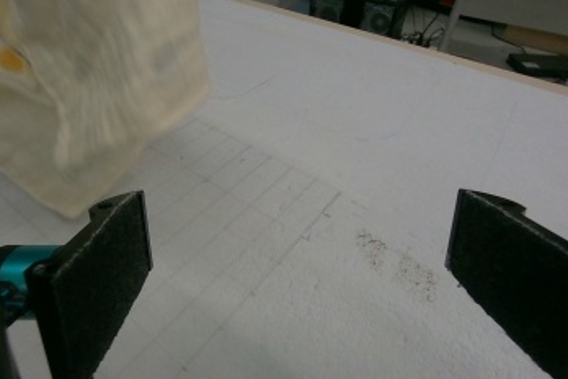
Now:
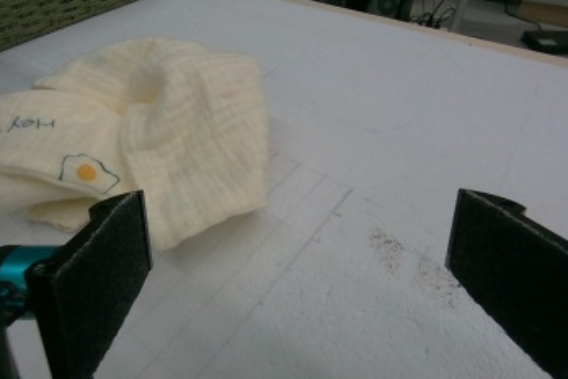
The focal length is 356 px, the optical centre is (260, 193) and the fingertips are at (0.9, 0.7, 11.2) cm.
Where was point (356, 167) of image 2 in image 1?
[345, 172]
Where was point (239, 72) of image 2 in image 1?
[236, 79]
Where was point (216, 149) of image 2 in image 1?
[209, 150]
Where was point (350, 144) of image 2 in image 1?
[340, 151]
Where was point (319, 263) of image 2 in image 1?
[308, 259]
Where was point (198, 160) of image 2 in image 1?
[191, 161]
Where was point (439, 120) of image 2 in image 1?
[424, 131]
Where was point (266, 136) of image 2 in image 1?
[261, 140]
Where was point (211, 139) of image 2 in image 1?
[205, 141]
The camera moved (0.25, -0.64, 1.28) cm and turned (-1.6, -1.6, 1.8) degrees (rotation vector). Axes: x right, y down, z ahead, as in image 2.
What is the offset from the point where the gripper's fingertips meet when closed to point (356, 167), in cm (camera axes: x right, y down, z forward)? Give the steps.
Match in image 1: (345, 172)
Lens distortion: small
With the camera's turn undone = (345, 172) rotated by (1.6, 1.6, -1.8) degrees = (355, 159)
Disparity in y = 159 − 167 = -8 px, too small to triangulate
Estimated depth ≈ 23.8 cm
Right of the camera = (x − centre x) × depth ÷ focal length = (356 − 260) × 23.8 ÷ 356 = 6.4 cm
Down from the camera = (y − centre y) × depth ÷ focal length = (167 − 193) × 23.8 ÷ 356 = -1.7 cm
Offset = (right, down, depth) − fingertips = (6.4, -1.7, 23.8) − (0.9, 0.7, 11.2) = (5.5, -2.4, 12.6) cm
If I closed now, would that point be between the fingertips? no
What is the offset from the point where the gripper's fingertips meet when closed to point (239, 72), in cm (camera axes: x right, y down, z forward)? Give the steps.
Match in image 1: (236, 79)
Lens distortion: small
With the camera's turn undone = (236, 79) rotated by (1.6, 1.6, -1.8) degrees = (242, 69)
Disparity in x = 242 − 239 = 3 px, too small to triangulate
Estimated depth ≈ 21.0 cm
Right of the camera = (x − centre x) × depth ÷ focal length = (239 − 260) × 21.0 ÷ 356 = -1.2 cm
Down from the camera = (y − centre y) × depth ÷ focal length = (72 − 193) × 21.0 ÷ 356 = -7.1 cm
Offset = (right, down, depth) − fingertips = (-1.2, -7.1, 21.0) − (0.9, 0.7, 11.2) = (-2.1, -7.8, 9.8) cm
If I closed now, would that point be between the fingertips? no
